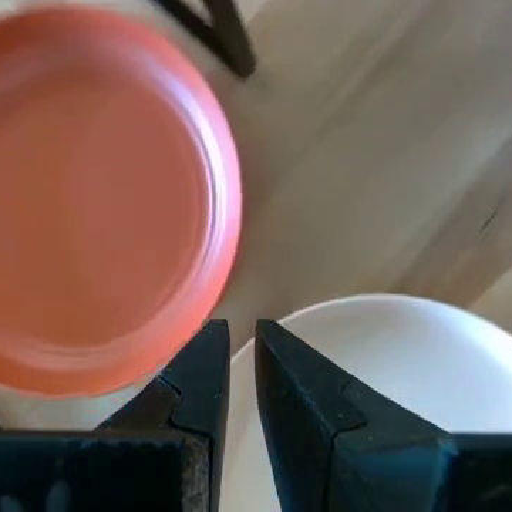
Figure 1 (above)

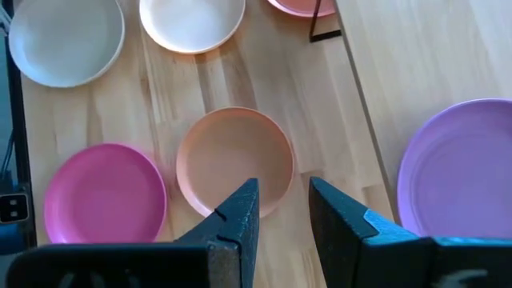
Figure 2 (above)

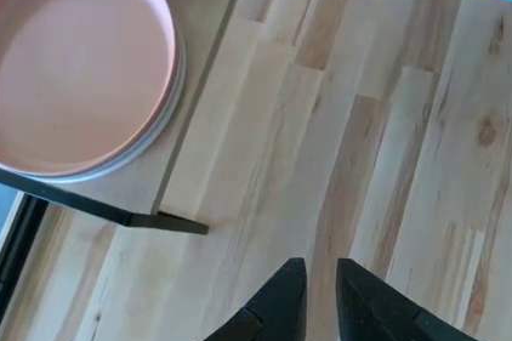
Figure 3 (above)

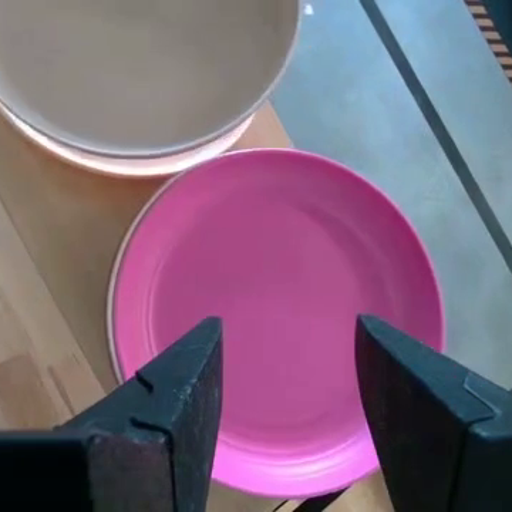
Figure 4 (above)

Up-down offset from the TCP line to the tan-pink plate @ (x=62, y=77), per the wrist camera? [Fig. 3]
Looks like 5 centimetres up.

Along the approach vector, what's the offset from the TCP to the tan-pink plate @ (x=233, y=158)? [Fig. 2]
30 centimetres forward.

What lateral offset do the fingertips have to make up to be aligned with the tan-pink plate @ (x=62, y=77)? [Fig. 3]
For the tan-pink plate @ (x=62, y=77): 20 centimetres to the left.

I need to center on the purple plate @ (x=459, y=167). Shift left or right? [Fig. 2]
Hmm, right.

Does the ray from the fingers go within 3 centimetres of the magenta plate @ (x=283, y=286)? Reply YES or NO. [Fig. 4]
NO.

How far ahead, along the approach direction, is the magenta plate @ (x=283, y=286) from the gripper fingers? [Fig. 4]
Approximately 17 centimetres.

